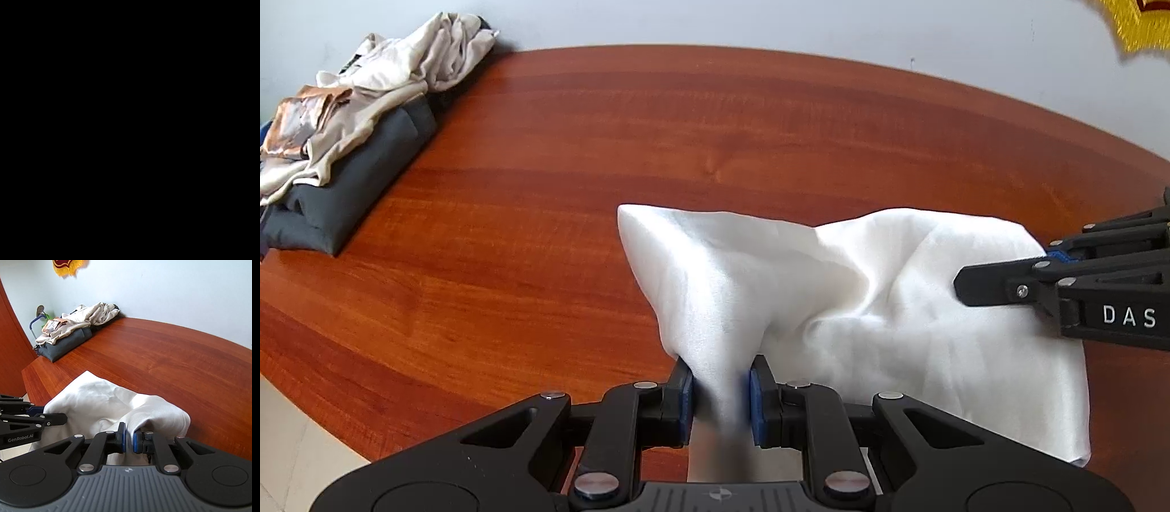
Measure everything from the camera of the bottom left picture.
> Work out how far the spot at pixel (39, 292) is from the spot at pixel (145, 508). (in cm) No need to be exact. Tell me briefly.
Between the spot at pixel (39, 292) and the spot at pixel (145, 508), the distance is 236 centimetres.
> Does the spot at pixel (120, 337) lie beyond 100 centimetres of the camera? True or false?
false
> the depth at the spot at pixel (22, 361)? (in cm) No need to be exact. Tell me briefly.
The estimated depth of the spot at pixel (22, 361) from the camera is 173 centimetres.
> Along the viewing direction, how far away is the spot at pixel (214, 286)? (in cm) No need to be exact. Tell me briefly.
In this image, the depth of the spot at pixel (214, 286) is roughly 36 centimetres.
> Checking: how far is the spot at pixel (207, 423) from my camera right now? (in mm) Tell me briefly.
The range from the camera to the spot at pixel (207, 423) is 275 millimetres.
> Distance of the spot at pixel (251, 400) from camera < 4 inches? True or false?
false
